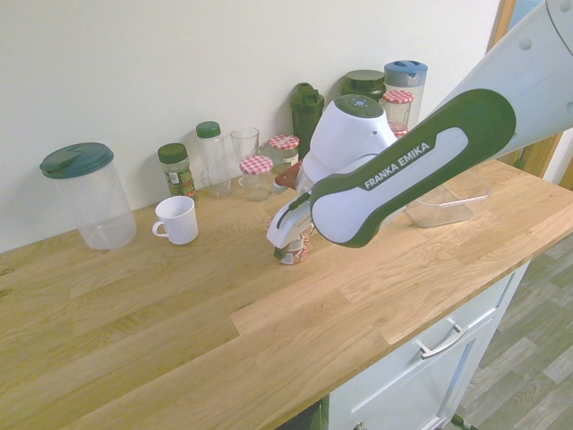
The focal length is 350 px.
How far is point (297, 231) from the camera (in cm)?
61.5
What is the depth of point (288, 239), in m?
0.603
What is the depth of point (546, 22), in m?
0.283
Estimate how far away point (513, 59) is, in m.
0.298
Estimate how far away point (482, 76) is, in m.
0.313
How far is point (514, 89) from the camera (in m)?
0.297
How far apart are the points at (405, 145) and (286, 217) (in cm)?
24.8
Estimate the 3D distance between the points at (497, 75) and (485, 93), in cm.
1.9
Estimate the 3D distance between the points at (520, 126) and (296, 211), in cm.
32.9
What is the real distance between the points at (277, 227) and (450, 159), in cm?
30.6
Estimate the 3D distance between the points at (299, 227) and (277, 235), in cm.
4.7
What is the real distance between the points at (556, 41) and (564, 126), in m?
0.076
